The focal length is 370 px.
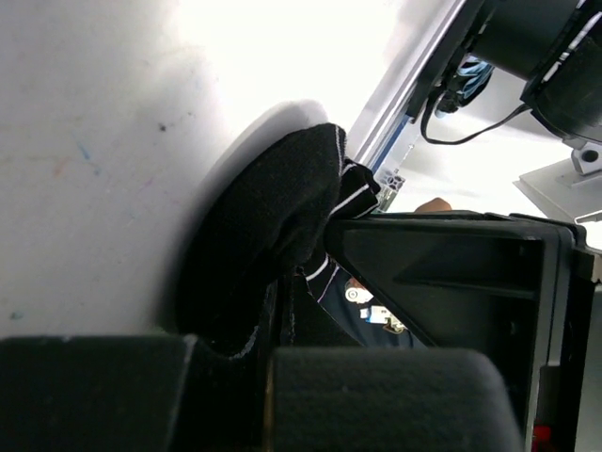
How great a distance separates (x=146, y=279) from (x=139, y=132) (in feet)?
0.105

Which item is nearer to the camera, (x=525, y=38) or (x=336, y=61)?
(x=336, y=61)

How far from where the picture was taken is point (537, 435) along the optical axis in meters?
0.141

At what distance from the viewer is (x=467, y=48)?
11.53 inches

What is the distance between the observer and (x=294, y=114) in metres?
0.088

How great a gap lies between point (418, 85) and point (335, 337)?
0.794 ft

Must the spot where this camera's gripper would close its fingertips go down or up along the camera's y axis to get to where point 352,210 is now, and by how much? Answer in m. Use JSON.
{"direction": "up", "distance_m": 0.025}

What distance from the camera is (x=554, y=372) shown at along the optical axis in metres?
0.136

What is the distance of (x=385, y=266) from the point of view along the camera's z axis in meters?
0.145

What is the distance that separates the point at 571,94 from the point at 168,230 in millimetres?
314

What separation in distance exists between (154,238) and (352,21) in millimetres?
70

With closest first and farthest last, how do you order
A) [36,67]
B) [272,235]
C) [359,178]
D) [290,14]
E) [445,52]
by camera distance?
[36,67], [290,14], [272,235], [359,178], [445,52]

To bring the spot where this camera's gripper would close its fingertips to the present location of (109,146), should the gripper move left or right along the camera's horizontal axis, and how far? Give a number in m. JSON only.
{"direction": "left", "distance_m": 0.016}

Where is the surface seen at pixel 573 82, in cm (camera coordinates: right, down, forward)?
(19.7, -10.5, 26.2)

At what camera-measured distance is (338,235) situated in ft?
0.486

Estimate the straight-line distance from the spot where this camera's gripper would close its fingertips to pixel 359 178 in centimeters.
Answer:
4.9

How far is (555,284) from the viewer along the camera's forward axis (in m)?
0.125

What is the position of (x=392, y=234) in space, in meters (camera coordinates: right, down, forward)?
(0.036, 0.002, 0.144)

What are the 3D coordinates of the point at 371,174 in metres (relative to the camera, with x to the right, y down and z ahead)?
(0.030, -0.022, 0.154)

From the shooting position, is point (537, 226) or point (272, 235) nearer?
point (272, 235)

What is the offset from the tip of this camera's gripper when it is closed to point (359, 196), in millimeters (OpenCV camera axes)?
(30, -31, 1)

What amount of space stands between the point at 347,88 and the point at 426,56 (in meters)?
0.151

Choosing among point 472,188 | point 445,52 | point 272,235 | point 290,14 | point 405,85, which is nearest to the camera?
point 290,14

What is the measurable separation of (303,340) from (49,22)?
65mm

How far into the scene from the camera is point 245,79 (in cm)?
6.1

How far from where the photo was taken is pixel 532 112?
29.9 cm
